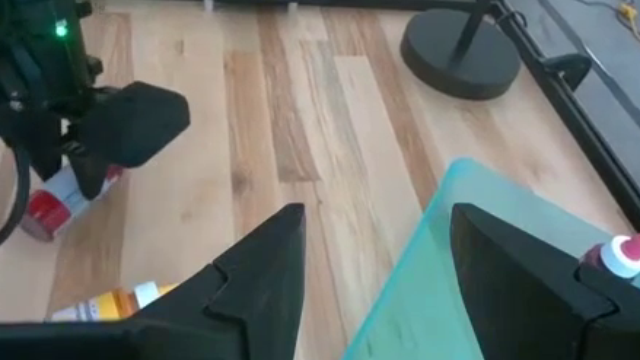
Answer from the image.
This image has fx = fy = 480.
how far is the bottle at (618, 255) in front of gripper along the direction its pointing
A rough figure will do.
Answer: 0.19 meters.
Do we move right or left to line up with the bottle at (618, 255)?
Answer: Right.
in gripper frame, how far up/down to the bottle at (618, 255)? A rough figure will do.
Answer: Down by 0.14 meters.
